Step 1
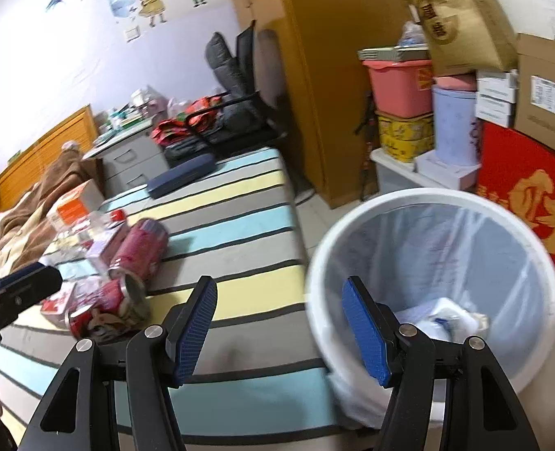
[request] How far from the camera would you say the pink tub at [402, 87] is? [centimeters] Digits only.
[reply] 65.5
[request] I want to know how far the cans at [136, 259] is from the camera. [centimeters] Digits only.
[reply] 23.5
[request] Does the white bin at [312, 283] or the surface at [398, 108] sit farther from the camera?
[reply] surface at [398, 108]
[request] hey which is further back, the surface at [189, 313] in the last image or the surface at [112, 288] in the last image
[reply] surface at [112, 288] in the last image
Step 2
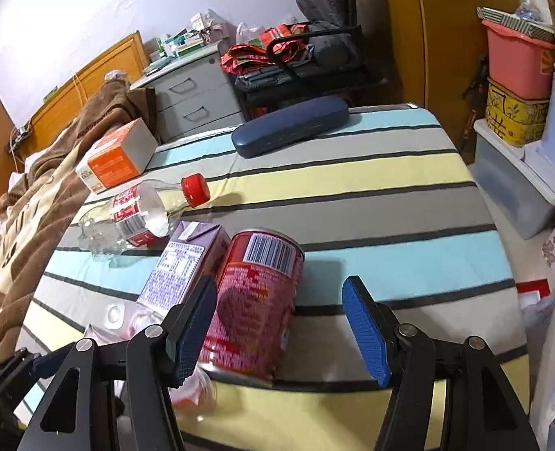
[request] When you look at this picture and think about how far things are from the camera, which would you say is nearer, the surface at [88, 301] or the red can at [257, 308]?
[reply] red can at [257, 308]
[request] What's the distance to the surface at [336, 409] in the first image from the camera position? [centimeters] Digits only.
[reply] 13.1
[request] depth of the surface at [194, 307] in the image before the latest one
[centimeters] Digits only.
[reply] 9.0
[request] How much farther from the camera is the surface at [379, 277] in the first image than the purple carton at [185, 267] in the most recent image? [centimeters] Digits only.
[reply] 15.9
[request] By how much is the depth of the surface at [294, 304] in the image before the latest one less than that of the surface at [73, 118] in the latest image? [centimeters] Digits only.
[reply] 90.1
